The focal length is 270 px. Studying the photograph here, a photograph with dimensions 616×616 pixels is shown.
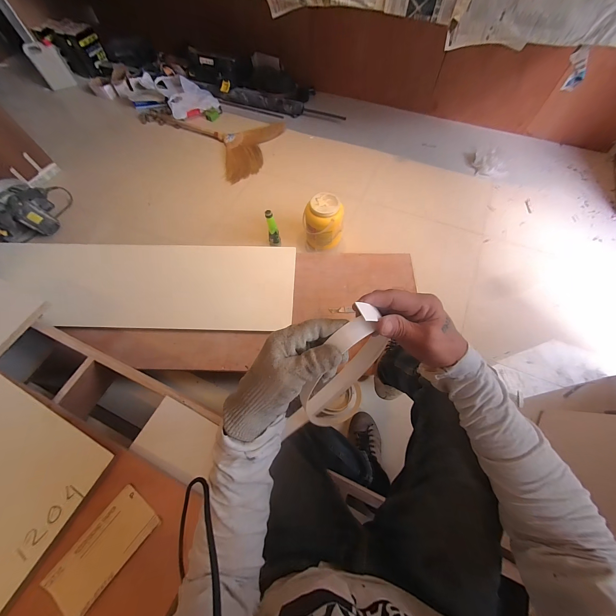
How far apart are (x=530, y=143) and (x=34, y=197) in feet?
8.177

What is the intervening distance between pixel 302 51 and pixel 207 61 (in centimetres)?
58.9

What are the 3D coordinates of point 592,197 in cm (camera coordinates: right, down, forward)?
(145.8, -56.7, 136.1)

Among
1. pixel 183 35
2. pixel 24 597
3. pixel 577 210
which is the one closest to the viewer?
pixel 24 597

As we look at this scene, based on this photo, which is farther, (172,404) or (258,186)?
(258,186)

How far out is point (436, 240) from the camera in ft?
4.039

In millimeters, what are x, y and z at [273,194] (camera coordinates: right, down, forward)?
(-190, -624, 1455)

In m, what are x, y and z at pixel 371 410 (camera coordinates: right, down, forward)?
(0.228, 0.368, 0.953)

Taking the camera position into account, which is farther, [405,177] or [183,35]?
[183,35]

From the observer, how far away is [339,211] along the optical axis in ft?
3.565

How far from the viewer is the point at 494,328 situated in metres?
1.099

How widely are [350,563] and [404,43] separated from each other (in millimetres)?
2187

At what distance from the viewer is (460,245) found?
1.193 metres

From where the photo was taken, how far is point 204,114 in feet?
5.481

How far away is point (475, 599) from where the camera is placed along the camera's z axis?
33.0 centimetres

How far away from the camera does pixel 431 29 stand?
138.2 centimetres

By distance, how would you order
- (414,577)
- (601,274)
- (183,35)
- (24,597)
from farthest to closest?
(183,35)
(601,274)
(24,597)
(414,577)

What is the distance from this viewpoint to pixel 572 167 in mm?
1485

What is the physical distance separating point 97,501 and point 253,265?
79.9cm

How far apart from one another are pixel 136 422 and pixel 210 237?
2.964ft

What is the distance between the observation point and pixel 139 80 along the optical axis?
5.618ft

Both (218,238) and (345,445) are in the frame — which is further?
(218,238)

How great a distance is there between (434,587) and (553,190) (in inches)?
71.20
